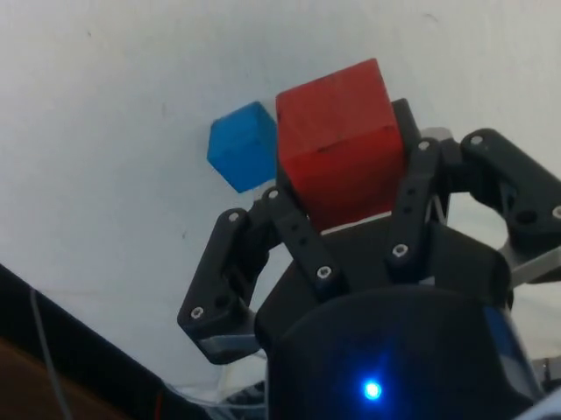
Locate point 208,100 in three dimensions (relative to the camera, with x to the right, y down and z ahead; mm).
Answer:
(-63, -102, 457)

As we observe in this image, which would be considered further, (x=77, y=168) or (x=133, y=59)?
(x=77, y=168)

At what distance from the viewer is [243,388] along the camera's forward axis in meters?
0.88

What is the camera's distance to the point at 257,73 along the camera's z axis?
0.44m

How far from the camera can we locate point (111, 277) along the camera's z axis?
0.66m

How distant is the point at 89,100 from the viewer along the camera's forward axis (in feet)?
1.50

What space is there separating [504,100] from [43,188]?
1.452 ft

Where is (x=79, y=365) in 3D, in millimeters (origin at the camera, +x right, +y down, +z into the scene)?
(-391, 282, 1037)

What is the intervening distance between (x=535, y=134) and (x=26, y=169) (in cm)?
47.8

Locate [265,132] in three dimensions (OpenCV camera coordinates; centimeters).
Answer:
(-1.4, -7.2, 44.4)

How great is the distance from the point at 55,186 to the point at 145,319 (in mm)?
262

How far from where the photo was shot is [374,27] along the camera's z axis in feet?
1.33

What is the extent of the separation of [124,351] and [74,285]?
17.5cm

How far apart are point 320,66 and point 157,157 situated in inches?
7.04

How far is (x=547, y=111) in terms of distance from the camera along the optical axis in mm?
466

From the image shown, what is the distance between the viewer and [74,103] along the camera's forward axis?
46.1 centimetres

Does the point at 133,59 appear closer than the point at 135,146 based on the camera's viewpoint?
Yes

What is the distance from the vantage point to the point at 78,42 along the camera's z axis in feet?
1.37

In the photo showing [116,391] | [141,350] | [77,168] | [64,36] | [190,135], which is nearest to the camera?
[64,36]

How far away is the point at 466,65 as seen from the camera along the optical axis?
43.1 cm

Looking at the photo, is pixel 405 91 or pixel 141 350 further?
pixel 141 350

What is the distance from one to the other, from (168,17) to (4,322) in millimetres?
698

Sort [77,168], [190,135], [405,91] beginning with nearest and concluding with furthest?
[405,91], [190,135], [77,168]
